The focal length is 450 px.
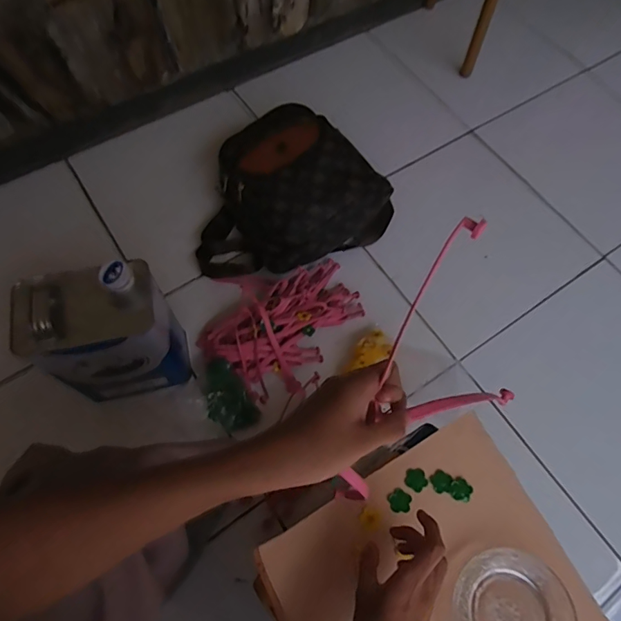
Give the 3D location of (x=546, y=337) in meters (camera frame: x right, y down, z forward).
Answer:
(0.430, 0.048, 0.825)

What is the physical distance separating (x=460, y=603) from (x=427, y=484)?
107 millimetres

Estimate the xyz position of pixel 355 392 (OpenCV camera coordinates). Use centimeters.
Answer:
(3.0, 5.5, 30.2)

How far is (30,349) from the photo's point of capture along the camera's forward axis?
53.7cm

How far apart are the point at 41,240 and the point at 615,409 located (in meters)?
1.206

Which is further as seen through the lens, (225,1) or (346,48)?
(346,48)

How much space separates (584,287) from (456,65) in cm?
59.9

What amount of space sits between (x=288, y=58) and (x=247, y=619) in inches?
42.89

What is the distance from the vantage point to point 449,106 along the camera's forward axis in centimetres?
105.1

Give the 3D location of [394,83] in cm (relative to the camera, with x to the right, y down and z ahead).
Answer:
(19.9, -53.7, 107.3)

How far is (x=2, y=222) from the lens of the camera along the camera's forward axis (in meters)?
0.936

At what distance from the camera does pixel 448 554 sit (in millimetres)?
454

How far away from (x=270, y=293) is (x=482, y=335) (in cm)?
38.5

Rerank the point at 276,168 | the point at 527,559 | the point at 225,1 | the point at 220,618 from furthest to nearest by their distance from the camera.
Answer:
the point at 225,1 > the point at 276,168 > the point at 220,618 > the point at 527,559

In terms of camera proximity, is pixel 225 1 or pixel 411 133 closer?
pixel 225 1

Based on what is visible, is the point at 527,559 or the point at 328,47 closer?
the point at 527,559

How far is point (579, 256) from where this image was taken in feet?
2.880

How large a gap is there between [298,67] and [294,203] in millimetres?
501

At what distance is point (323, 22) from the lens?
3.384ft

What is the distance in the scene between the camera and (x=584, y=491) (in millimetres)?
738

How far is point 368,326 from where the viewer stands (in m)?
0.799

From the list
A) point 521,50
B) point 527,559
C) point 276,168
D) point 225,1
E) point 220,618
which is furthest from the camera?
point 521,50

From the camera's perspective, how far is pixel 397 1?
1.096m
